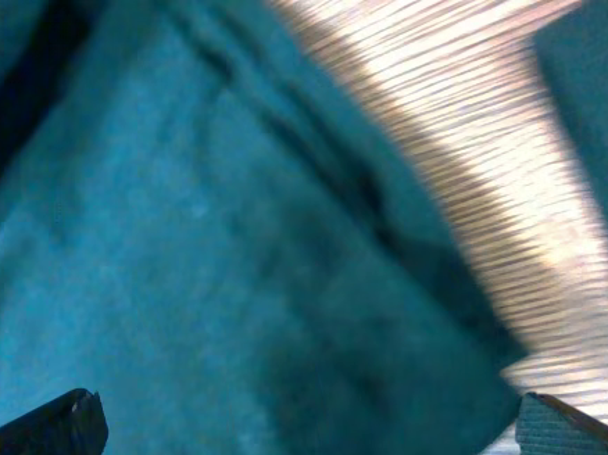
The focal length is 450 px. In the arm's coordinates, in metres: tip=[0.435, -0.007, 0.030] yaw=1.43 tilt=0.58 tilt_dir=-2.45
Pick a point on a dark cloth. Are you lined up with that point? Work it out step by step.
Dark cloth: at (217, 305)
Spot straight below the gripper: (375, 358)
Offset right in the picture ≈ -0.058 m
Offset up in the picture ≈ 0.012 m
Picture right, in the arm's axes = (cos(yaw), sin(yaw)) = (cos(1.43), sin(1.43)) = (0.140, 0.990)
Picture up, in the arm's axes = (-sin(yaw), cos(yaw)) = (-0.990, 0.140)
Move = offset right × picture right + offset up × picture up = -0.058 × (0.140, 0.990) + 0.012 × (-0.990, 0.140) = (-0.020, -0.056) m
Goal = tip + move = (0.435, -0.007) + (-0.020, -0.056) = (0.415, -0.063) m
Length of the move = √((-0.020)² + (-0.056)²) = 0.059 m
Lined up (within 0.02 m)? 0.059 ≥ 0.02, so no
